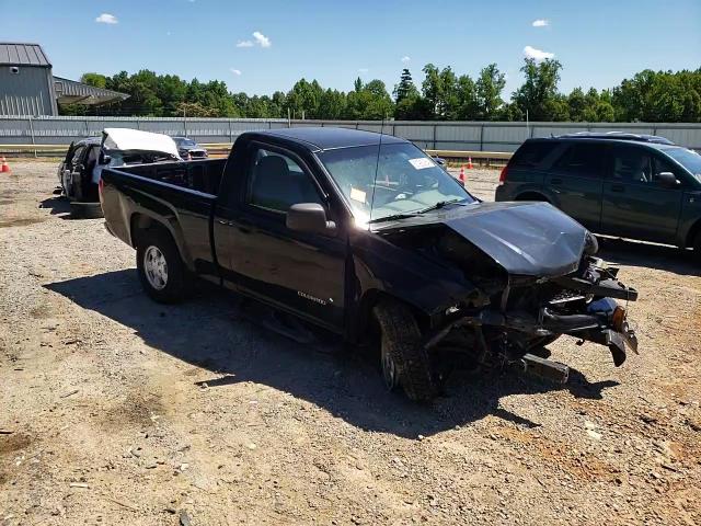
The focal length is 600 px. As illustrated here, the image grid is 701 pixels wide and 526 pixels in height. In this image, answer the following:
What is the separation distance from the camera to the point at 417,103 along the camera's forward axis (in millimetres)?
65625

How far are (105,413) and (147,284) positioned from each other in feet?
8.99

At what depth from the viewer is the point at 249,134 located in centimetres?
568

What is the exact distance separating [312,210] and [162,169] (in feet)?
12.3

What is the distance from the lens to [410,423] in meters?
4.11

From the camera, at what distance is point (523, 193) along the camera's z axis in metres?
10.4

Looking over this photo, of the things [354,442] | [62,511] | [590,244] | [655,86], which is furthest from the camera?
[655,86]

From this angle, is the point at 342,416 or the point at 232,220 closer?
the point at 342,416

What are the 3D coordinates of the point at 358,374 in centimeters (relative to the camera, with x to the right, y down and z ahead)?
(7, 90, 486)

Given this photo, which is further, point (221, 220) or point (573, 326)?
point (221, 220)

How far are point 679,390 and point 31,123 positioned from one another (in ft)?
115

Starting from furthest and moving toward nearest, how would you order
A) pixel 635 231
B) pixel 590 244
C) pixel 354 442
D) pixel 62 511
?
pixel 635 231
pixel 590 244
pixel 354 442
pixel 62 511

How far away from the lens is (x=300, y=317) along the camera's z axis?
5.07 metres

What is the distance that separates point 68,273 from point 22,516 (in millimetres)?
5517

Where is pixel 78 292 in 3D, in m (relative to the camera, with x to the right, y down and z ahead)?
(-3.29, 0.35, 7.26)

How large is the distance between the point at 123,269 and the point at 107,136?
6.01 metres

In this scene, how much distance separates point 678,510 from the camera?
3.25 metres

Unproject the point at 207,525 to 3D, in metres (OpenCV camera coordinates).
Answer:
(-0.74, 1.36, 3.11)

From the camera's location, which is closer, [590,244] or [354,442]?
[354,442]

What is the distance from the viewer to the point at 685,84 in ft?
240

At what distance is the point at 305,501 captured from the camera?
3318 millimetres

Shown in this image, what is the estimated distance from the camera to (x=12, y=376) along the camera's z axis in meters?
4.89

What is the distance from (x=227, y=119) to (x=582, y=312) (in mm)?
34116
